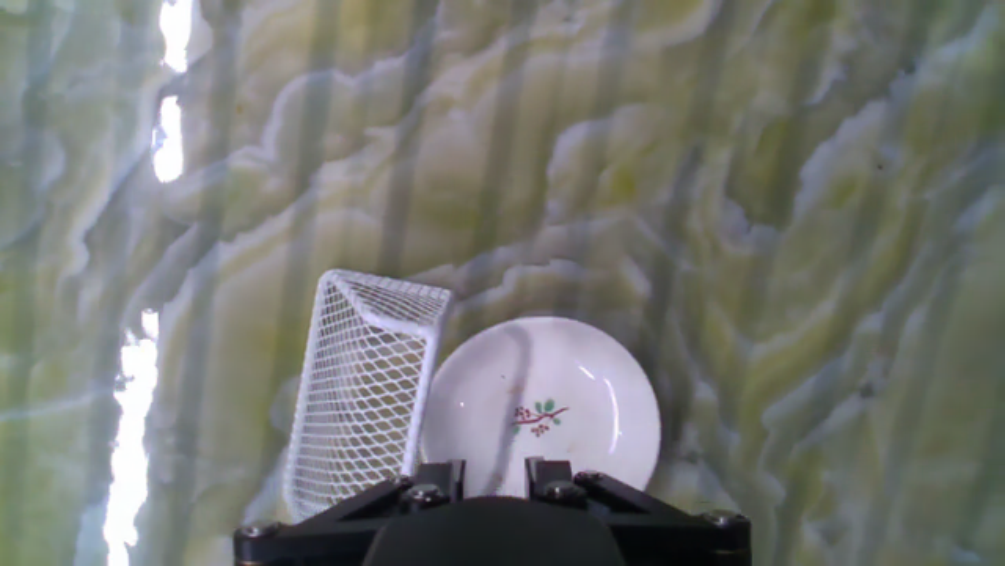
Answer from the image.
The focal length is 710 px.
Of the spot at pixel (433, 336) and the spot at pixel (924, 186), the spot at pixel (433, 336) is higher.
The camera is 12.0 inches above the table.
